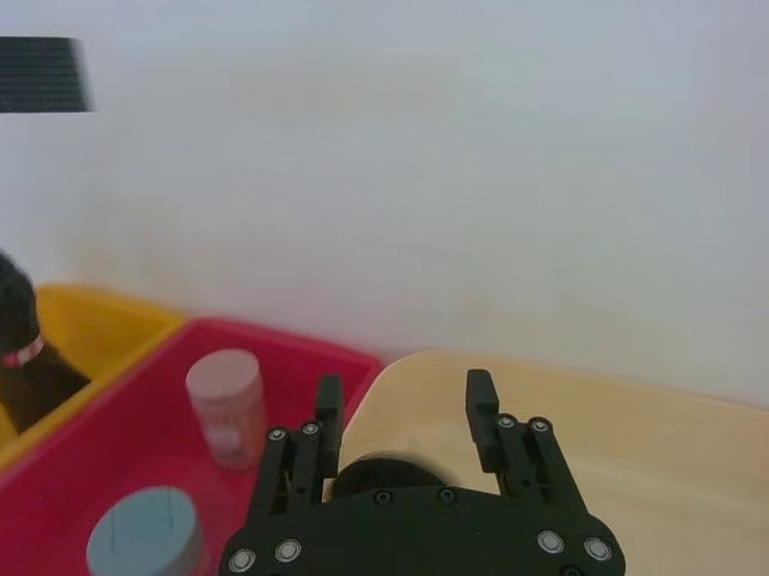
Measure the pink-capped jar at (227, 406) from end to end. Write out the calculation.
Actual span ≈ 8.8 cm
Edge pixels: (219, 351), (236, 469)
Span in the image = √((236 − 219)² + (469 − 351)²) = 119 px
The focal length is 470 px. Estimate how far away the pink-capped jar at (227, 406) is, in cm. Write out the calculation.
Distance = focal length × actual span ÷ span in the image = 470 × 8.8 ÷ 119 = 34.8 cm
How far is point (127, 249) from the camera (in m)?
0.42
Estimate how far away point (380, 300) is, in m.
0.37
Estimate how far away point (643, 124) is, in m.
0.25
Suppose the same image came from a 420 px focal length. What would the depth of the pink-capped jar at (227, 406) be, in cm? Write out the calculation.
Distance = focal length × actual span ÷ span in the image = 420 × 8.8 ÷ 119 = 31.1 cm
